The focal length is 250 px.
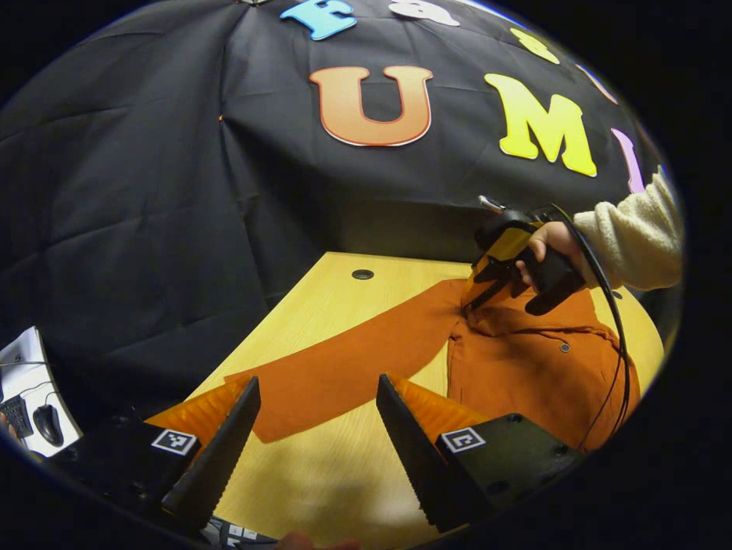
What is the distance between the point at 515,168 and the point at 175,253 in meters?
0.853

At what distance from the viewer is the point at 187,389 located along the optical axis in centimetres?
53.7

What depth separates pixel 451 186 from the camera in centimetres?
53.6

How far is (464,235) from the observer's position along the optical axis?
60.5cm

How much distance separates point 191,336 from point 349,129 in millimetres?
726

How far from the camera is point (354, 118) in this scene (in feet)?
1.584

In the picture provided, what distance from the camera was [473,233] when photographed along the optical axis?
59.5 centimetres

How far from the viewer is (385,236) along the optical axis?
0.658 meters

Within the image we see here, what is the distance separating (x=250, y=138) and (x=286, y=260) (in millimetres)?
414

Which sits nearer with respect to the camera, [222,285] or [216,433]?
[216,433]

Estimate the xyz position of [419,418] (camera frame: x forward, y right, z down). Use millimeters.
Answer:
(95, 27, 73)

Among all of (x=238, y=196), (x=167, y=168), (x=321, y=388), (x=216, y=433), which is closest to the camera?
(x=216, y=433)

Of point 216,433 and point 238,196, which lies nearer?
point 216,433

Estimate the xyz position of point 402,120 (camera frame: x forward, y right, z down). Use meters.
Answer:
(0.478, 0.105, -0.404)

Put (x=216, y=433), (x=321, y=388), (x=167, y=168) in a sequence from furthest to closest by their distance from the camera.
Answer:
(x=167, y=168) > (x=321, y=388) > (x=216, y=433)

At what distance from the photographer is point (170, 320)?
0.481 meters

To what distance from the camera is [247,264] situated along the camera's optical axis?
24.62 inches

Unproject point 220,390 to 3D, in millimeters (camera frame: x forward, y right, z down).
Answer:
(101, -73, 70)

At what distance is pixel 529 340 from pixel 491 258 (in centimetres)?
18.4

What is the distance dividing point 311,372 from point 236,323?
0.457 metres

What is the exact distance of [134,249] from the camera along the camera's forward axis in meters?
0.375

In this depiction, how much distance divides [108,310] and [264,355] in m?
0.447

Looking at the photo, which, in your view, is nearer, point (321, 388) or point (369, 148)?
point (321, 388)
